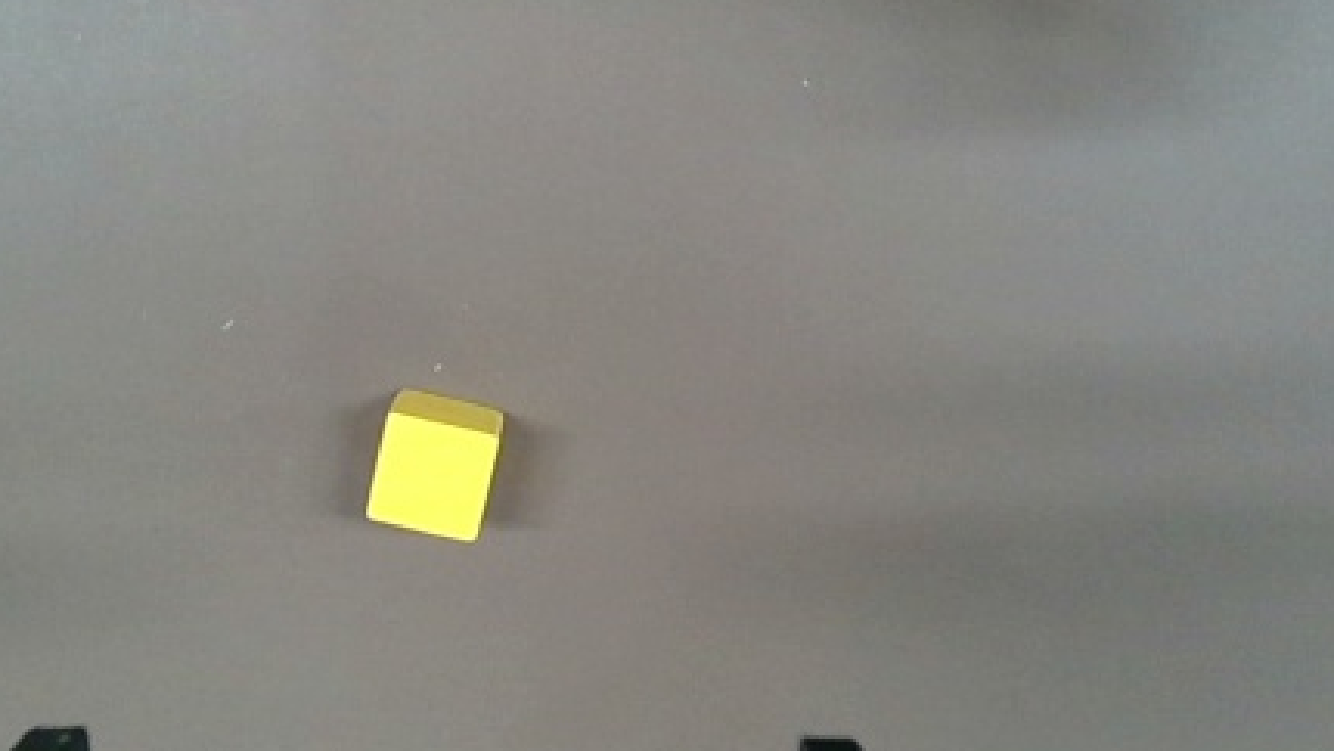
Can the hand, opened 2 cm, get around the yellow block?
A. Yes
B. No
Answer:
B
